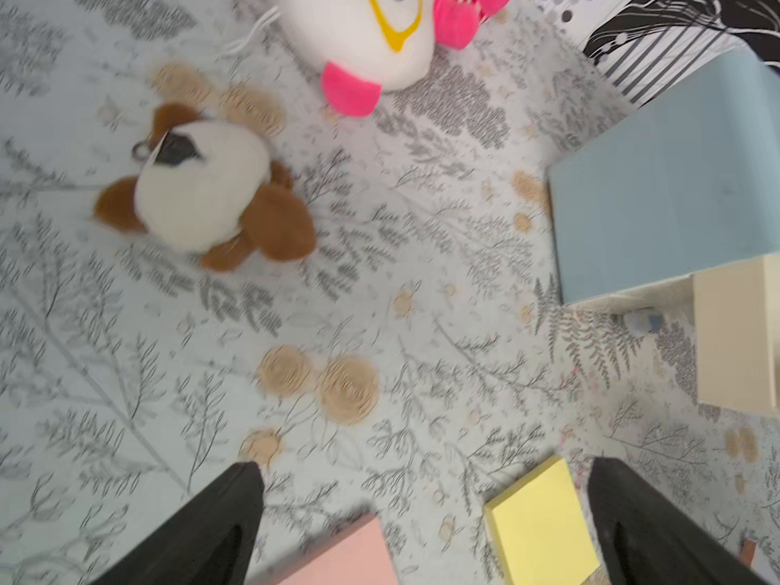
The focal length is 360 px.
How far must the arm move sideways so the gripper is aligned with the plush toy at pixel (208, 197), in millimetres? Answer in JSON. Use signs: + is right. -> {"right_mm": -108}
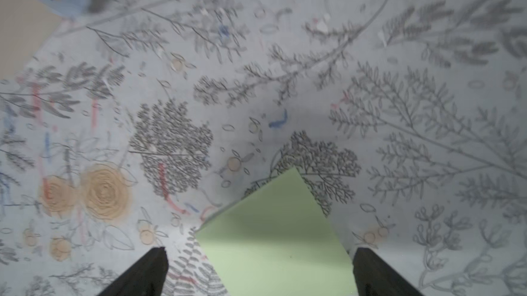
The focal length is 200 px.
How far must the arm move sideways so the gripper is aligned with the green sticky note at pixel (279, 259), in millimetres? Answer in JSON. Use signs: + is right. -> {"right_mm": 11}
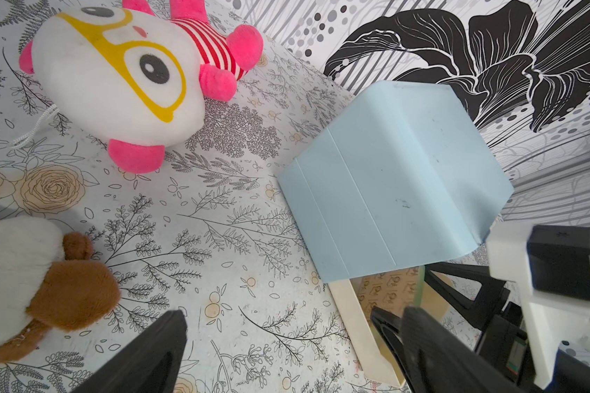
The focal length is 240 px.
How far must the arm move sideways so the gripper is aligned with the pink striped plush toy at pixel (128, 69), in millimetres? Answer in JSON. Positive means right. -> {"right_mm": -118}
